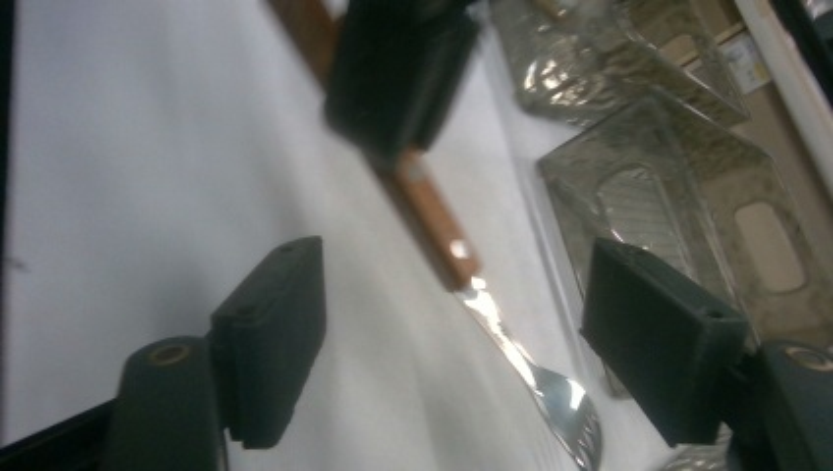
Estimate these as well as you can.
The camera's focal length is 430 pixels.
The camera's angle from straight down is 44 deg.
